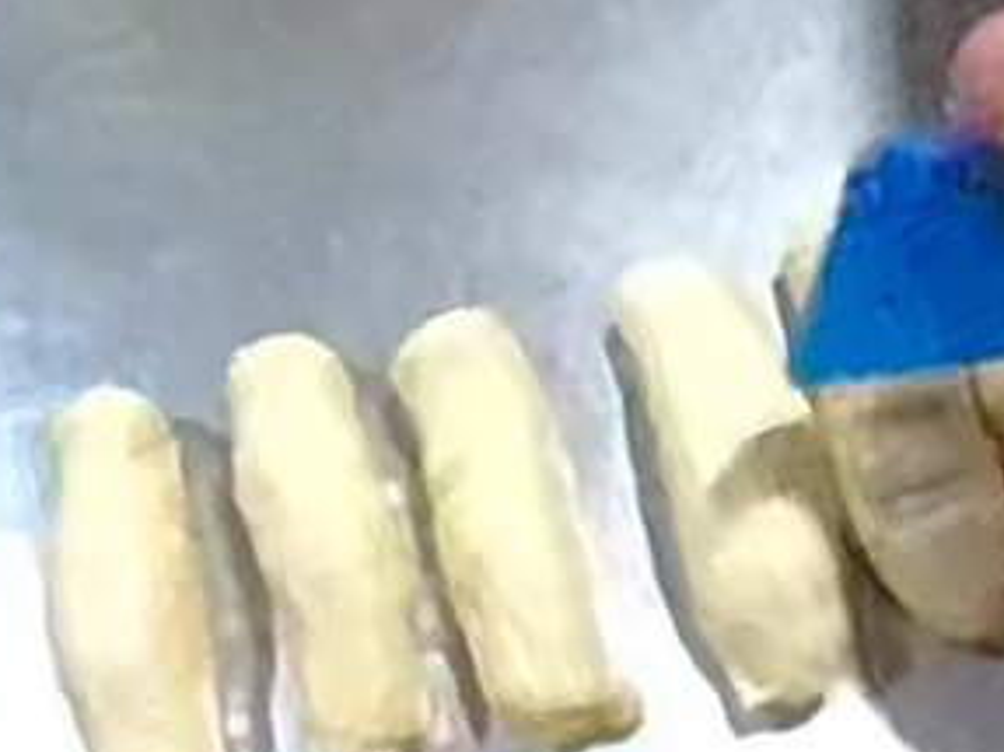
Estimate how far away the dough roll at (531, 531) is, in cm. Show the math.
Endpoints: (447, 313), (573, 751)
Actual size ≈ 10.5 cm
Apparent size = √((573 - 447)² + (751 - 313)²) = 456 px
Focal length ≈ 2390 px
Depth = focal length · actual size / apparent size = 2390 · 10.5 / 456 = 55.0 cm
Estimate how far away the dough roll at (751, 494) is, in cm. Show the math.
Endpoints: (672, 261), (798, 723)
Actual size ≈ 11.0 cm
Apparent size = √((798 - 672)² + (723 - 261)²) = 479 px
Depth = focal length · actual size / apparent size = 2390 · 11.0 / 479 = 54.9 cm
